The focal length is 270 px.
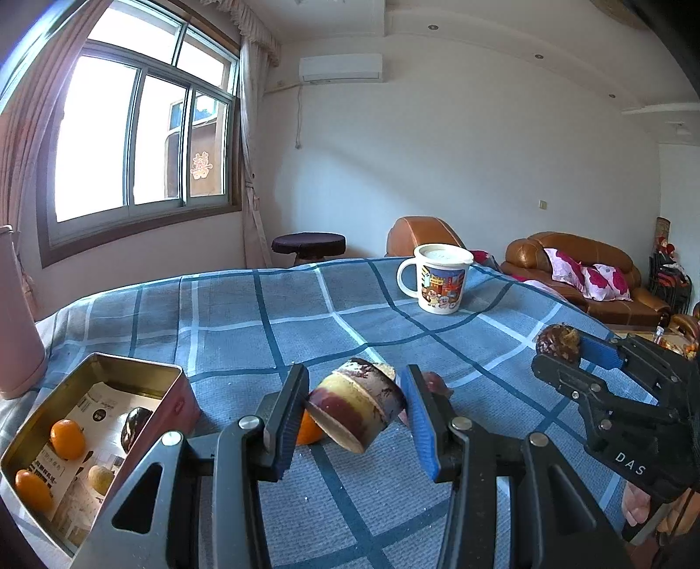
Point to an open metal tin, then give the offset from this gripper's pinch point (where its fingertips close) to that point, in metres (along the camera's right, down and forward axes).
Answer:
[145,376], offset (-0.207, 0.039, 0.071)

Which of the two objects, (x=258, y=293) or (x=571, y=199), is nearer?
(x=258, y=293)

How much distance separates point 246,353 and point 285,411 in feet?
0.798

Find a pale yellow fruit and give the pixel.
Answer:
[101,478]

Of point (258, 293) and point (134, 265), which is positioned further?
point (134, 265)

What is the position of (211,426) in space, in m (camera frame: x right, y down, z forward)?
(-0.122, 0.108, 0.193)

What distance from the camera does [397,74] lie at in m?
1.880

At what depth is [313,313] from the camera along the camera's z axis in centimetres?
40.5

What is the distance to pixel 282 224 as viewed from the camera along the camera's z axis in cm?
255.1

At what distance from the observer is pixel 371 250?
2574 mm

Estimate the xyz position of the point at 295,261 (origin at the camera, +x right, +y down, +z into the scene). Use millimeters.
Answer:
(-478, -334, 2212)

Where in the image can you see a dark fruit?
[135, 427]

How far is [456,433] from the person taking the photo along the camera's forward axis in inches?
2.83

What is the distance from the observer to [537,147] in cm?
194.5

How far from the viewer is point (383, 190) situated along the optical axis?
235.2 cm

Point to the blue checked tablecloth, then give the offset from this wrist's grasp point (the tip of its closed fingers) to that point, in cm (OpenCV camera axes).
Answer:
[271, 315], offset (-11.8, -1.4, 25.3)

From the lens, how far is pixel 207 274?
0.398 m

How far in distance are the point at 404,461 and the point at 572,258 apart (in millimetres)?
2865

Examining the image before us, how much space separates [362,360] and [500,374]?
0.240 metres

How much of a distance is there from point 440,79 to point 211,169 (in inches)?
90.73

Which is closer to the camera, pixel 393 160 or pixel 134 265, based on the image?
pixel 134 265
